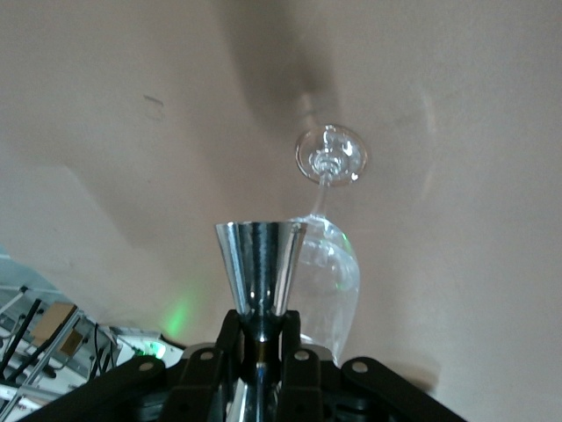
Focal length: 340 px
Q: From where this photo was taken, how far away is the spot at (191, 95) in cm? Roughly is fine. Format: JSON
A: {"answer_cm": 31}
Q: What is the distance between the camera and the spot at (435, 83) in cm? Roughly is fine. Format: JSON
A: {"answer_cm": 26}
Q: the steel jigger at (260, 265) vs the spot at (123, 185), which is further away
Format: JSON
A: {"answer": "spot at (123, 185)"}
Q: Which object, the spot at (215, 193) or the spot at (234, 398), has more distance to the camera? Format: JSON
A: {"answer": "spot at (215, 193)"}
